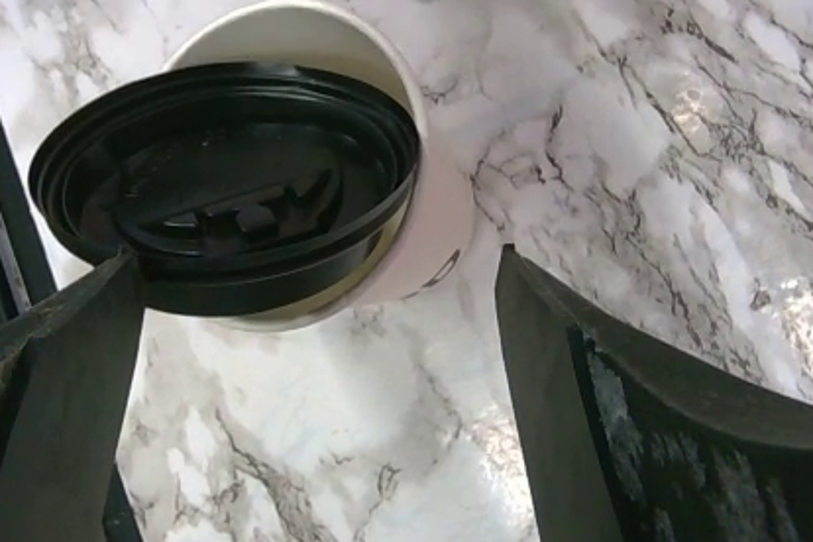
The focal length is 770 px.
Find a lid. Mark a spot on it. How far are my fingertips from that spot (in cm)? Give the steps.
Where the fingertips would meet: pixel (317, 278), depth ≈ 14.9 cm
Lid: pixel (250, 181), depth ≈ 19.4 cm
Forward = object depth - fingertip depth = 19.4 - 14.9 = 4.5 cm
Right of the fingertips ≈ -1.9 cm
Down from the fingertips ≈ -1.8 cm
Straight-line distance = √(forward² + right² + down²) = √(4.5² + (-1.9)² + (-1.8)²) = 5.2 cm
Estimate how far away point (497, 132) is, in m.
0.293
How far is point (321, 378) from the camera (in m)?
0.316
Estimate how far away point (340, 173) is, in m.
0.195
